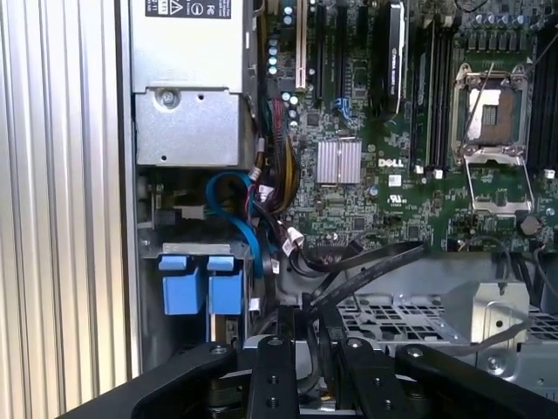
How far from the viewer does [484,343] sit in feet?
0.83

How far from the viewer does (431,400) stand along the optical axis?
0.10m

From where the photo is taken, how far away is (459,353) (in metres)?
0.26

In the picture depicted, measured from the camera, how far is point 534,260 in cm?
36.5

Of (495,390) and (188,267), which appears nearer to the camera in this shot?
(495,390)

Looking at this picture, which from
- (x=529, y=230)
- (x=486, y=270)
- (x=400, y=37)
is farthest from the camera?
(x=486, y=270)

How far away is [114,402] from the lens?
0.270 ft

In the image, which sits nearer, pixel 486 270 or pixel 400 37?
pixel 400 37

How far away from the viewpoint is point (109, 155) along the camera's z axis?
371 mm

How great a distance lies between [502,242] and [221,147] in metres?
0.32

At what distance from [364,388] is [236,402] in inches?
1.68

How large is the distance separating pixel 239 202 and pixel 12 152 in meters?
0.27

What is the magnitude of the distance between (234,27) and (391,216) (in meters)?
0.24

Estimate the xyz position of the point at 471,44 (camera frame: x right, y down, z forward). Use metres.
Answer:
(0.189, -0.166, 0.336)

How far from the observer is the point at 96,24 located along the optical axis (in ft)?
1.18

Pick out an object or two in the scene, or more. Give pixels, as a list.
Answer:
- black cable [376,271]

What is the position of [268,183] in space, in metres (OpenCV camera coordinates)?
(-0.011, -0.029, 0.341)

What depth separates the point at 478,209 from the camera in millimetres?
327
